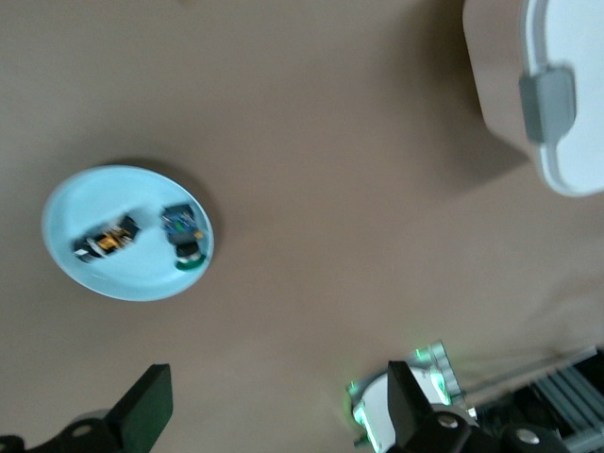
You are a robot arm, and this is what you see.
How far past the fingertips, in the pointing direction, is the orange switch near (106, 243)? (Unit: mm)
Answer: Approx. 251 millimeters
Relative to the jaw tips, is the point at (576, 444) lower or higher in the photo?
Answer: Lower
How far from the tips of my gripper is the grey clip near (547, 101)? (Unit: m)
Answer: Approx. 0.294 meters
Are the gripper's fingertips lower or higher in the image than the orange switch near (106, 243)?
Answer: Lower
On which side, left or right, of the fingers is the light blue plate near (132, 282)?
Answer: Left
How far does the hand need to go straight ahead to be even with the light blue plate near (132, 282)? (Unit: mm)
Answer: Approx. 320 millimeters
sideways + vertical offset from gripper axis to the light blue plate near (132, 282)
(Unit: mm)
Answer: 220 millimeters to the left / 35 millimeters down
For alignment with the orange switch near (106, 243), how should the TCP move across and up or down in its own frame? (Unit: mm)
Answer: 216 millimeters to the left / 26 millimeters up
